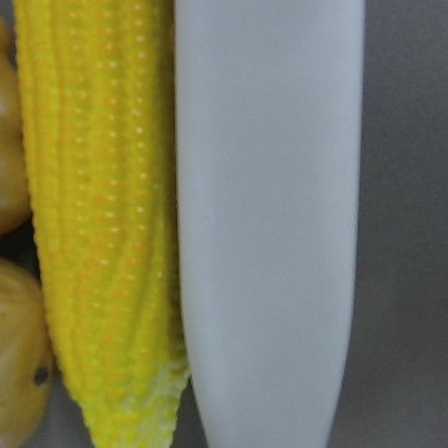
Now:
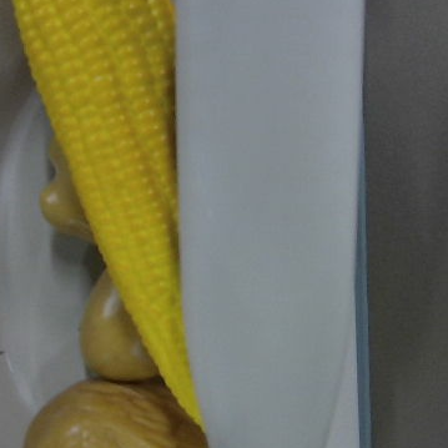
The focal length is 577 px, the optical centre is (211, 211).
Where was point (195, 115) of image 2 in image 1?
moved
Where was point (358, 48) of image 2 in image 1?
moved
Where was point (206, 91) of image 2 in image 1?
moved
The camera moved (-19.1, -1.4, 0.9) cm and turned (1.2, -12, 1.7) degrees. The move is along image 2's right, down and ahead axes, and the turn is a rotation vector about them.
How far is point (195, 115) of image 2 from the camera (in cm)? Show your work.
In image 1: it moved, so can't triangulate
Estimated depth: about 11.6 cm
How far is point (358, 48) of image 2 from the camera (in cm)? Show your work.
In image 1: it moved, so can't triangulate
Estimated depth: about 11.7 cm
